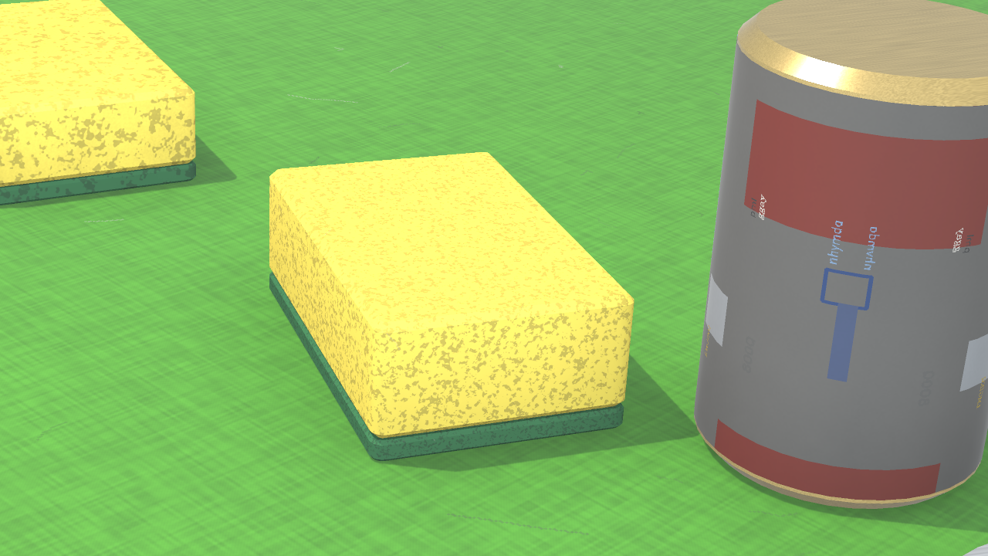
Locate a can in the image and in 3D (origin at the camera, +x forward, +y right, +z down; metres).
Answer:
(851,254), at (0.409, 0.081, -0.005)

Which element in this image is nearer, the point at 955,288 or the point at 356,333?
the point at 955,288

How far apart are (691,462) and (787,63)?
0.355 feet

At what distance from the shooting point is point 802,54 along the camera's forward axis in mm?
404

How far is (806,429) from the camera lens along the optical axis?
429mm

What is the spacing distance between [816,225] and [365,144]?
268 millimetres

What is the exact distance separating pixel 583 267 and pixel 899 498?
9.9 centimetres

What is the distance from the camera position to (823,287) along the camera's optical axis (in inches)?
16.31

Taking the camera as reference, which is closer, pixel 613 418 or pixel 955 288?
pixel 955 288

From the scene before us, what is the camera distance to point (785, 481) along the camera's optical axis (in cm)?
43.7

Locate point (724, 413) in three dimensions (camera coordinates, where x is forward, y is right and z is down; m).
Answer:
(0.446, 0.057, 0.033)

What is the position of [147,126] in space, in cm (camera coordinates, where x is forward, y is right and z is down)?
(59.1, -11.3, -5.0)

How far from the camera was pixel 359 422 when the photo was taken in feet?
1.49

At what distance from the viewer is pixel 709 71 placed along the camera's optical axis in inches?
29.35

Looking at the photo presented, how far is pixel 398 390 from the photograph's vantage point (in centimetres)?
43.9

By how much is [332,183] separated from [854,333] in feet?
0.54

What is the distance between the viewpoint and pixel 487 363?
0.45 m

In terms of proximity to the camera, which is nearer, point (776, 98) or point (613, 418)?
point (776, 98)
